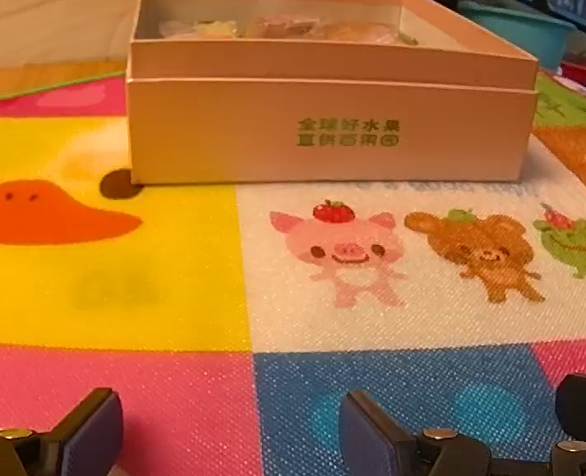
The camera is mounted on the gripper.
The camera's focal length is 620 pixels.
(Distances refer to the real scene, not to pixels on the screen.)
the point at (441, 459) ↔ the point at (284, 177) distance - 0.201 metres.
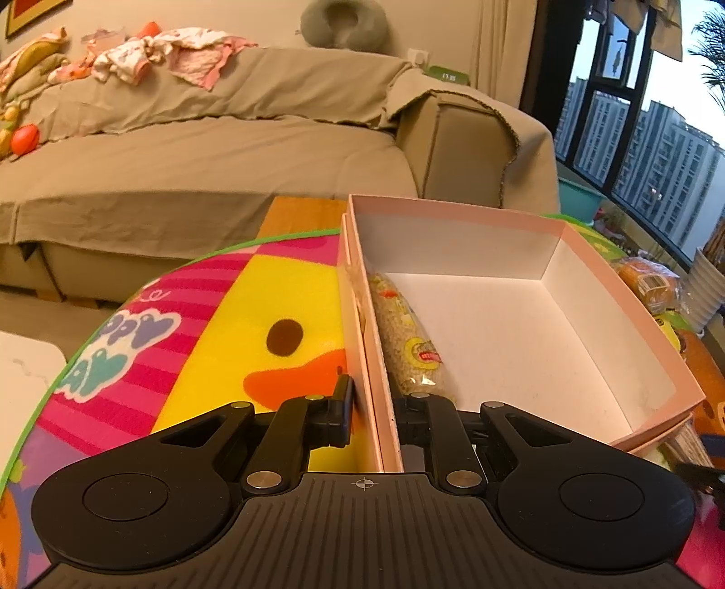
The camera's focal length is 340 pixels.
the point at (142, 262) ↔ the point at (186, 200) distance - 0.219 metres.
